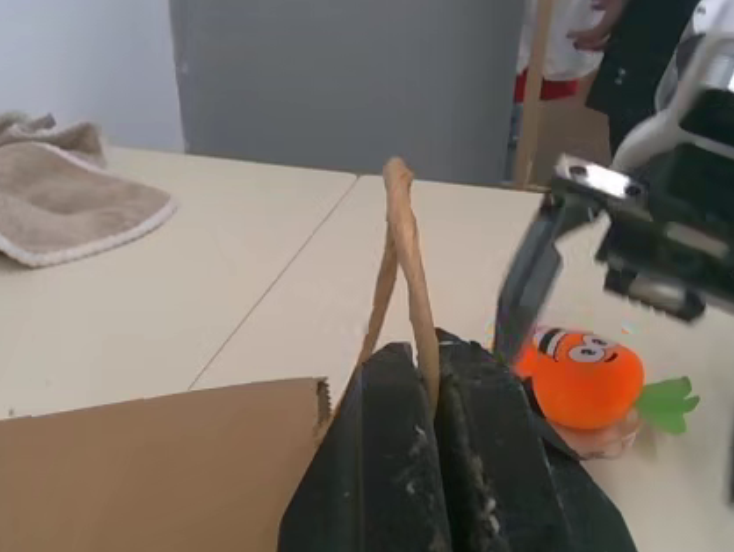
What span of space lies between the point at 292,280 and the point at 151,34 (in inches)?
21.23

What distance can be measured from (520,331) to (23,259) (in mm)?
439

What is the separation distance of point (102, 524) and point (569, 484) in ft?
0.290

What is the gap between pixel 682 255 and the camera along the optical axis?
0.211 metres

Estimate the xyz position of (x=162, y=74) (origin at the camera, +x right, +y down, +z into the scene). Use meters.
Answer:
(-0.274, -0.269, 0.939)

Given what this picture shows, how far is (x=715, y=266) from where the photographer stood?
0.210 meters

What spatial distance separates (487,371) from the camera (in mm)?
76

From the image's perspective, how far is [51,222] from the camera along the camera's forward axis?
22.90 inches

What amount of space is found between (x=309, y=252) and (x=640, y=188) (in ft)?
1.260

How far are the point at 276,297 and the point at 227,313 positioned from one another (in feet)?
0.128

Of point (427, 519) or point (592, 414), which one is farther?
point (592, 414)

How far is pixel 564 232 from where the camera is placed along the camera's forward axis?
0.237m

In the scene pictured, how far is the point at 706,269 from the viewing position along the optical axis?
211 millimetres

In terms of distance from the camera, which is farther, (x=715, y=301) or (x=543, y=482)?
(x=715, y=301)

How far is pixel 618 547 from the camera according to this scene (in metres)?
0.059

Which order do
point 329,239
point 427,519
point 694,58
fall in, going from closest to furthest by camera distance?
point 427,519 → point 694,58 → point 329,239

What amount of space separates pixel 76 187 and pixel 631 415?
1.683ft

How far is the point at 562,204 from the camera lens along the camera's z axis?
0.232m

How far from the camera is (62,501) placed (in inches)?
4.93

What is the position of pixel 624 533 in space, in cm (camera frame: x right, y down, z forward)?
(2.3, 2.3, 6.1)

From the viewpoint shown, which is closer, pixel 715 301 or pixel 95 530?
pixel 95 530

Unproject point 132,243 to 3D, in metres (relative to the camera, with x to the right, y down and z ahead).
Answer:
(-0.199, -0.027, 0.591)

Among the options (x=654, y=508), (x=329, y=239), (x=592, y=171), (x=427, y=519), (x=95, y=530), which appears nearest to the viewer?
(x=427, y=519)
